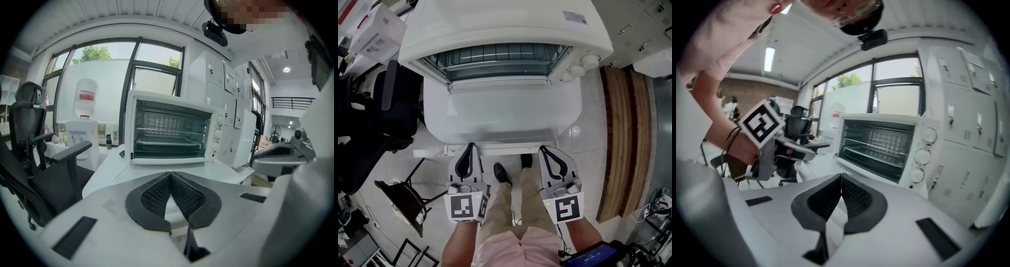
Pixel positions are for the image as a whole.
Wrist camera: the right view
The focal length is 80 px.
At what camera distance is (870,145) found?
53.6 cm

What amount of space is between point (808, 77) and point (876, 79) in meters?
2.674

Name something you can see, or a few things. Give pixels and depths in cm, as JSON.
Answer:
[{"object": "oven", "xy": [885, 144], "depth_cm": 46.7}]

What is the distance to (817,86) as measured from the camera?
2784 millimetres

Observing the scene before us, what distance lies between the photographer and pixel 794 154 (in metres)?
0.161

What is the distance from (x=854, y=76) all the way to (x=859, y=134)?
6.162 ft

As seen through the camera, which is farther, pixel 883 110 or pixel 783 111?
pixel 783 111

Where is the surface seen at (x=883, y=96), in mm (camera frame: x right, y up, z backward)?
(783, 713, -1308)

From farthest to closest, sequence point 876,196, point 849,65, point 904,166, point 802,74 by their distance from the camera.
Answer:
point 802,74, point 849,65, point 904,166, point 876,196

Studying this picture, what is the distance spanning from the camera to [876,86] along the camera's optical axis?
4.352ft

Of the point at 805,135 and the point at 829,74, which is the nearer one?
the point at 805,135

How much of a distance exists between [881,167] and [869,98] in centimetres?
135.5

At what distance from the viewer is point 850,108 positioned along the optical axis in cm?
173.6

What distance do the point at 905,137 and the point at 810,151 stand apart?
0.486 meters

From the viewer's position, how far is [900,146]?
0.403 meters

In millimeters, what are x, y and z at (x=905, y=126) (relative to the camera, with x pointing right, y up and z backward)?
(219, 25, -229)

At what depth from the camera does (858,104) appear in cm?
161.1

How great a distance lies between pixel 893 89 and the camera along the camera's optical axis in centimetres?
115.8
